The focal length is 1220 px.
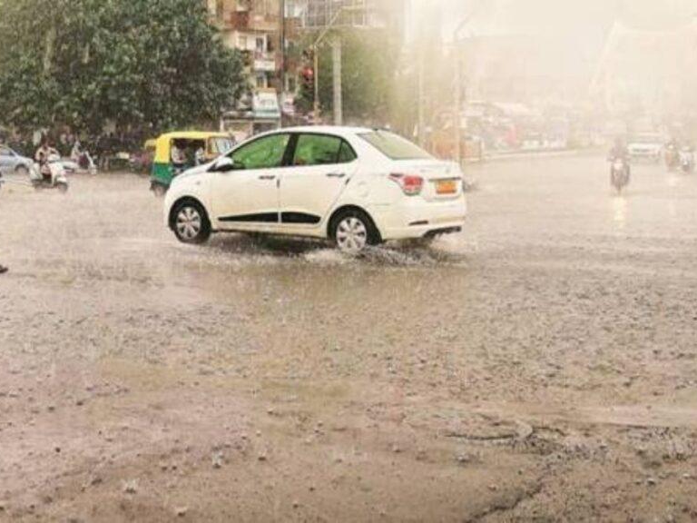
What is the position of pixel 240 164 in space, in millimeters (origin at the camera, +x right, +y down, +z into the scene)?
(-1393, -1252, 15807)

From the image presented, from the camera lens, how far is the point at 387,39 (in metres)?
68.5

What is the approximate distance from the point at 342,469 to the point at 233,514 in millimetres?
761

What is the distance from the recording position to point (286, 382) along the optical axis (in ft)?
24.2

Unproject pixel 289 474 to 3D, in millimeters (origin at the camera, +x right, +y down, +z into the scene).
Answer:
(-258, 936, 5369)

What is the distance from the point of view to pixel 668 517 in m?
4.77

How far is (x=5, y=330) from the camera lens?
928 centimetres

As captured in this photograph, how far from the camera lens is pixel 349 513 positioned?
190 inches

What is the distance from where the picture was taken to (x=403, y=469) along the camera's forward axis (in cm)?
544

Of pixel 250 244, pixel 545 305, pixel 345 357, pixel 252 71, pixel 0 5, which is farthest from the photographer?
pixel 252 71

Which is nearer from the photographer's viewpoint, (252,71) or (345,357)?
(345,357)

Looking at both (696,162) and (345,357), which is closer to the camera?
(345,357)

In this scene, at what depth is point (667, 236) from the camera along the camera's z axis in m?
17.8

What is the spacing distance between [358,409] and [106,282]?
619cm

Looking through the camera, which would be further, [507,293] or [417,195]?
[417,195]

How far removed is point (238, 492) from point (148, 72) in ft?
154

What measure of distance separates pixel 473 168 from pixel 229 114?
16451mm

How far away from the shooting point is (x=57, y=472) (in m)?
5.40

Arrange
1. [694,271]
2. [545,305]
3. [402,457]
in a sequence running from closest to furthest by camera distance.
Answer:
[402,457] → [545,305] → [694,271]

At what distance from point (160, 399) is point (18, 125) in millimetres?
46788

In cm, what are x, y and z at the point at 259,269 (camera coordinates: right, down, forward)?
(-99, 9, 1354)

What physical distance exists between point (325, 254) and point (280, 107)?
1925 inches

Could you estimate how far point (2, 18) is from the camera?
50.9 metres
